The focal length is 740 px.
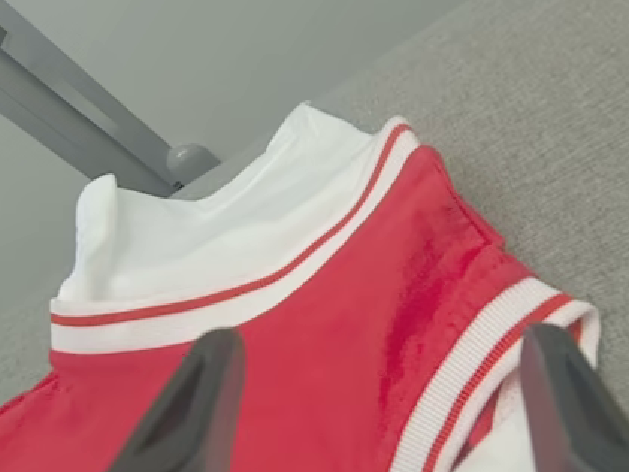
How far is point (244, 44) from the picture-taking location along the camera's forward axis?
0.57 m

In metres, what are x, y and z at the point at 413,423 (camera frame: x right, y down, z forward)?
(0.022, 0.042, 0.161)

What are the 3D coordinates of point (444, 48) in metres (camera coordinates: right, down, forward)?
(0.049, -0.070, 0.278)

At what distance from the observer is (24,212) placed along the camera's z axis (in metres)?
0.66

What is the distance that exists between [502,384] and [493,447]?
15 mm

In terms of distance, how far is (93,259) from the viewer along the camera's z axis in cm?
25.8

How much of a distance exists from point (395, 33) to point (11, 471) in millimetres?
420

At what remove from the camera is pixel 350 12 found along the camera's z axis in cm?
55.4

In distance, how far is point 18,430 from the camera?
0.889 ft

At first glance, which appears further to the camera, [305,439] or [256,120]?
[256,120]

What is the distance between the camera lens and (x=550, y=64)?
0.749ft

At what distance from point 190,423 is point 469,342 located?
90mm

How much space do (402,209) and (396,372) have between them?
4.3 cm

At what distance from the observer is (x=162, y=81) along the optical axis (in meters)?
0.59

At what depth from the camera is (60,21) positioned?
55.5 centimetres

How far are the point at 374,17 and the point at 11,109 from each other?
285mm

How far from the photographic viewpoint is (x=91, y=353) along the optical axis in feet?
0.78

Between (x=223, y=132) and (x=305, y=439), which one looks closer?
(x=305, y=439)

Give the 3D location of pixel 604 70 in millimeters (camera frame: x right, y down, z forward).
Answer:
(84, -48, 211)

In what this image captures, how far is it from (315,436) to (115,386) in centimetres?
8.4
